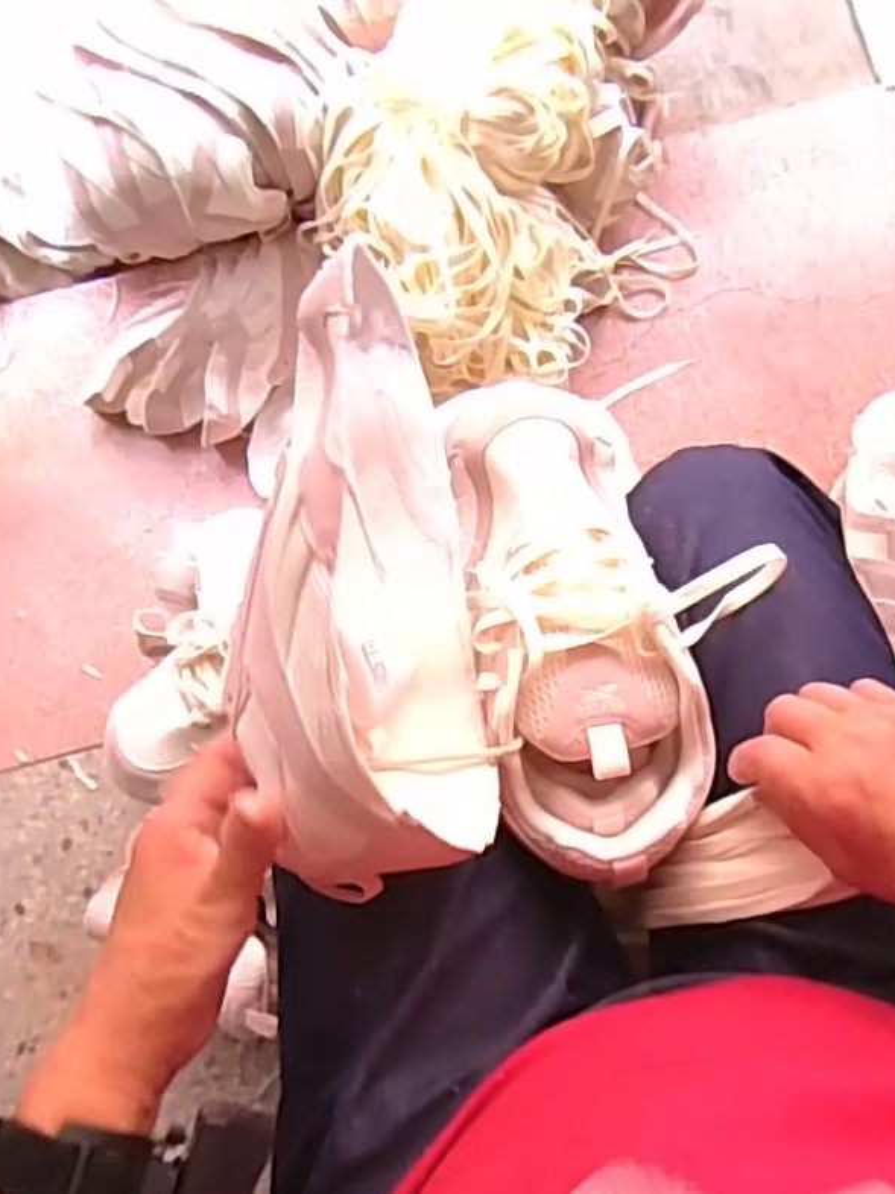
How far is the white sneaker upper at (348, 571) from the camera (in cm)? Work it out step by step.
Endpoints: (339, 247), (431, 870)
Physical size ≈ 25.5 cm
Size in pixels = √((431 − 339)² + (870 − 247)²) = 630 px
Focal length ≈ 930 px
Distance = focal length × physical size ÷ size in pixels = 930 × 25.5 ÷ 630 = 37.6 cm
